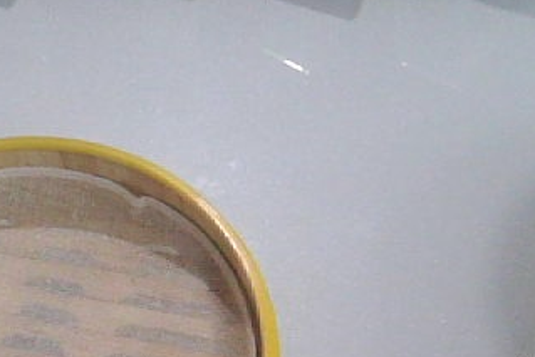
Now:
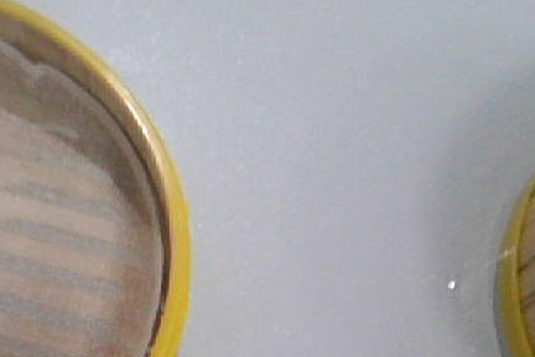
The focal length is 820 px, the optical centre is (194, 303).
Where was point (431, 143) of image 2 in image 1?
[487, 230]
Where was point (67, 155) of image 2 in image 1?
[170, 269]
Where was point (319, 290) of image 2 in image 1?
out of view
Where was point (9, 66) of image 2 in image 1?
[118, 201]
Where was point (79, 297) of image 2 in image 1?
out of view
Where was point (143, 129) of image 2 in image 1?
[232, 243]
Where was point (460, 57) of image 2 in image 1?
[506, 154]
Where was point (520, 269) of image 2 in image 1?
out of view
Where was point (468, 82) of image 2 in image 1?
[516, 175]
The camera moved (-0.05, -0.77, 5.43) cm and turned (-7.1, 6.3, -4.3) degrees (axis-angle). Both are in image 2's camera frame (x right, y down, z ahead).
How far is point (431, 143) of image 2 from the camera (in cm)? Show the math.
In image 1: (487, 230)
Lens distortion: small
With the camera's turn undone = (487, 230) rotated by (7.1, -6.3, 4.3) degrees = (401, 149)
Disparity in x = 401 − 431 = -30 px
Pixels from centre = 401 − 194 = 207 px
Depth = (focal length × move right − pixels from centre × move ahead) ÷ disparity = (820 × (-0.05) − 207 × 5.43) ÷ (-30) = (-41 − 1124.01) ÷ (-30) = -1165.01 ÷ (-30) = 38.8 cm
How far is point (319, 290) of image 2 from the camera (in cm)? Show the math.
In image 1: out of view, so can't triangulate
Estimated depth ≈ 34.8 cm
